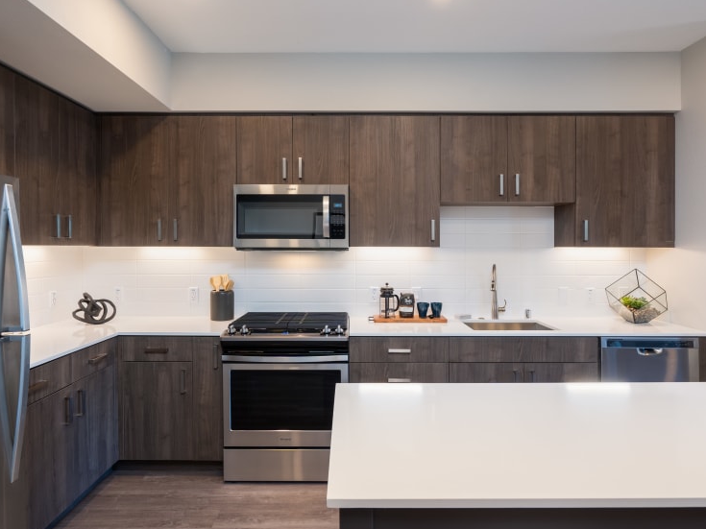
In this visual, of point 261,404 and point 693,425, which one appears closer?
point 693,425

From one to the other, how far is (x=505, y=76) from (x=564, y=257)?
1.37m

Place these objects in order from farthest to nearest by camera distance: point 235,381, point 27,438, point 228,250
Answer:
point 228,250 → point 235,381 → point 27,438

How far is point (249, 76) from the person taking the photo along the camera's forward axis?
3138 mm

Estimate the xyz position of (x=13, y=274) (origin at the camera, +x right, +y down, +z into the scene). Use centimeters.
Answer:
(-111, 3, 158)

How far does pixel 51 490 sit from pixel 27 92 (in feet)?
6.59

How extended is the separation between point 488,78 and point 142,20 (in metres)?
2.13

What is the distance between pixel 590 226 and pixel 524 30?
1335mm

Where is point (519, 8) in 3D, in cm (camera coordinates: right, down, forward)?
(89, -137, 252)

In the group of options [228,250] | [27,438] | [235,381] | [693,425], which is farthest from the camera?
[228,250]

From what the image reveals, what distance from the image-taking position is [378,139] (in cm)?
320

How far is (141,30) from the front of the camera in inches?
105

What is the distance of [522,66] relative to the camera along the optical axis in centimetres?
313

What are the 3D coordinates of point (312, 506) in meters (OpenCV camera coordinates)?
(-0.22, 1.32, 2.67)

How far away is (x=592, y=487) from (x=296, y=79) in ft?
9.34

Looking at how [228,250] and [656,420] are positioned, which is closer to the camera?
[656,420]

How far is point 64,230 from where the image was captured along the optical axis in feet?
9.41

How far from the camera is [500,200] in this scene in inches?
127

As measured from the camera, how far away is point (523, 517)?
1073 millimetres

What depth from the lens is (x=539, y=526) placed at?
3.53 feet

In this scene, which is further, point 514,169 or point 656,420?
point 514,169

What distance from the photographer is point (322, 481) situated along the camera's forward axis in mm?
2950

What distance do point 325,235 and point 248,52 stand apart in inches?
51.4
